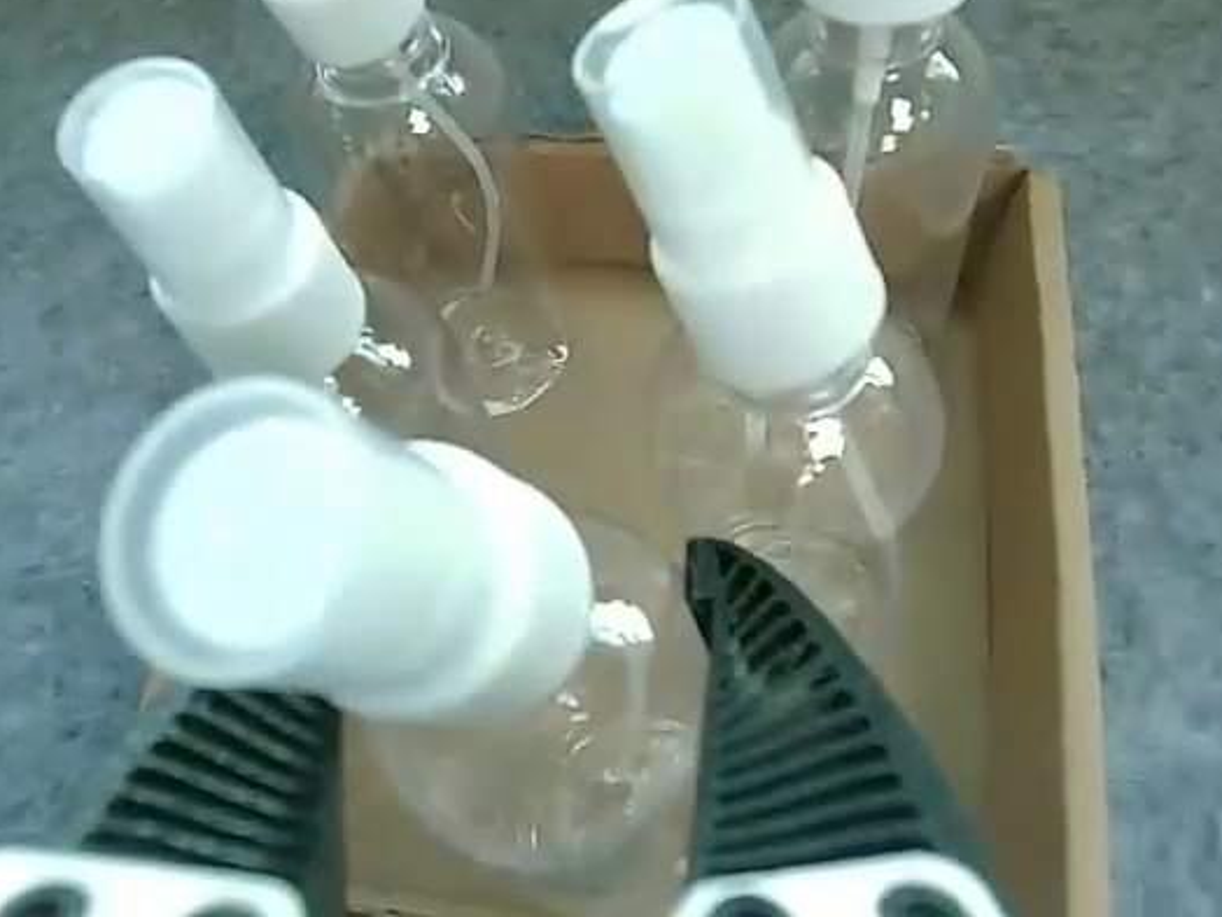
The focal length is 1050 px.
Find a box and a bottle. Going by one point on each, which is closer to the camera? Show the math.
Box: at (996, 682), depth ≈ 19.8 cm
Bottle: at (404, 113), depth ≈ 17.2 cm
Compare the depths: 17.2 < 19.8
Answer: bottle
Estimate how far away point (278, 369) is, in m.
0.133
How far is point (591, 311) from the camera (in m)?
0.257
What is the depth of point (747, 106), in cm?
10.1
